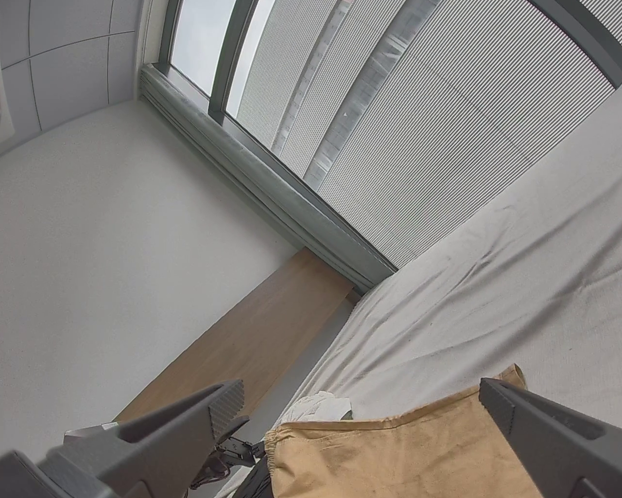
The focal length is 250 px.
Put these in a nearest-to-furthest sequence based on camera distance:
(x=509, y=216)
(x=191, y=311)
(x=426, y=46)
(x=509, y=216)
(x=426, y=46)
(x=191, y=311)

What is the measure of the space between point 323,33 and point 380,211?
0.944m

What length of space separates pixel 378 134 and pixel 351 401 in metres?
1.079

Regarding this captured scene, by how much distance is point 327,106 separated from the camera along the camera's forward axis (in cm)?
118.6

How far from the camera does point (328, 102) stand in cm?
117.0

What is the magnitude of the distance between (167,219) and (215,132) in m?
0.609

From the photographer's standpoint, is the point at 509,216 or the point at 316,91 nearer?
the point at 509,216

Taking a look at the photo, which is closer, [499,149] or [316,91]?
[499,149]

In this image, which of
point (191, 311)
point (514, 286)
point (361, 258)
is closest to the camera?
point (514, 286)

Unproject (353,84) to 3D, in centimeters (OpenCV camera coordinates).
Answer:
(17.0, -76.8, 104.5)

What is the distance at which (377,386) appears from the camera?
1.619 ft

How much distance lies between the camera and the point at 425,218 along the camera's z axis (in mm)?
1119

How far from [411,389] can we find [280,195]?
124.1 centimetres

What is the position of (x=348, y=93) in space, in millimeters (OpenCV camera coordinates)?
(155, -740, 1081)

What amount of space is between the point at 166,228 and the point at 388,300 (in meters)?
1.255

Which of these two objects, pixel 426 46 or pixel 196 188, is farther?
pixel 196 188

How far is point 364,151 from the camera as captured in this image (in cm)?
117.6

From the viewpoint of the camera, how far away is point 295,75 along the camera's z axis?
1202 mm

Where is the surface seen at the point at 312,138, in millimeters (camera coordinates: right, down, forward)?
(-7, -609, 1346)

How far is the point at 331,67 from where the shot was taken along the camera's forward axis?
41.90 inches

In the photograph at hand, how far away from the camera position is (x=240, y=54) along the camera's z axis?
1349mm

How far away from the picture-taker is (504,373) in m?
0.221

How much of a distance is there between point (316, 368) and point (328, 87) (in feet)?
4.365
